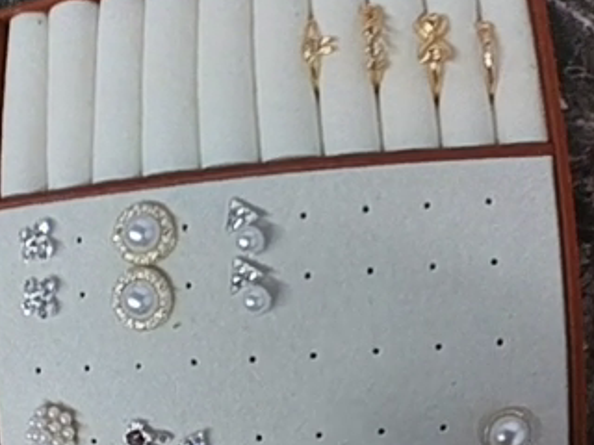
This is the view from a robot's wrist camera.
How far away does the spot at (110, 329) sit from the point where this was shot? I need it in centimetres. 15.2 cm.
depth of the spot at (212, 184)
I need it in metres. 0.154 m.
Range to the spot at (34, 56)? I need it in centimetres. 17.1 cm.
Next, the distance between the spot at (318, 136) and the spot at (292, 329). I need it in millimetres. 47 mm.
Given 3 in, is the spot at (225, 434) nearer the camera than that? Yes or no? No.
